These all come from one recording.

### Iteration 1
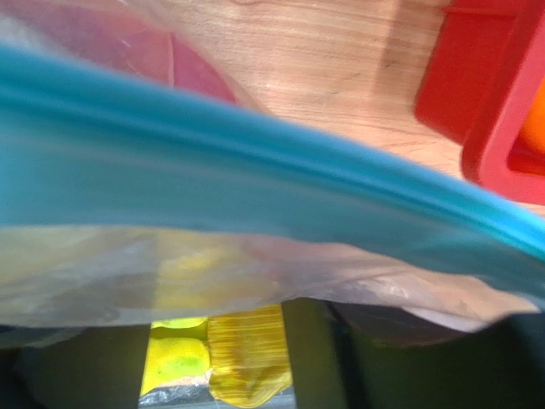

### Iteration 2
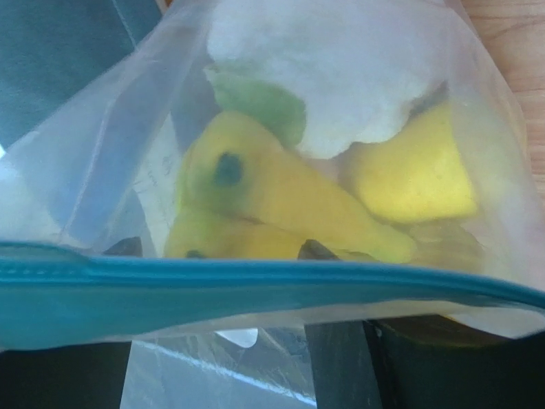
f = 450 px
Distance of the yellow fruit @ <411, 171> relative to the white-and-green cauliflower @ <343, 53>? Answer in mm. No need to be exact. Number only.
64
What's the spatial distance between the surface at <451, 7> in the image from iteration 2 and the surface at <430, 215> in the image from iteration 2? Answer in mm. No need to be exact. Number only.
105
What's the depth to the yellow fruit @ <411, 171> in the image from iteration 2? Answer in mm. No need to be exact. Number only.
215
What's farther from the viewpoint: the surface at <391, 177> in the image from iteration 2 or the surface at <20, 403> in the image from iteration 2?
surface at <391, 177> in the image from iteration 2
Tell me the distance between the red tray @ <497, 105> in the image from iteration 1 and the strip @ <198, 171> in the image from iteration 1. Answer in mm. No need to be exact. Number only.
153
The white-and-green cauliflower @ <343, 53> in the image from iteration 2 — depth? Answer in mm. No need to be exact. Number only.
213
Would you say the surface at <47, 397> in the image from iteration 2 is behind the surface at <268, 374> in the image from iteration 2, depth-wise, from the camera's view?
no
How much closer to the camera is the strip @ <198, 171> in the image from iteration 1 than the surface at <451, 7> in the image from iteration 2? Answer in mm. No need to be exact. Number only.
143
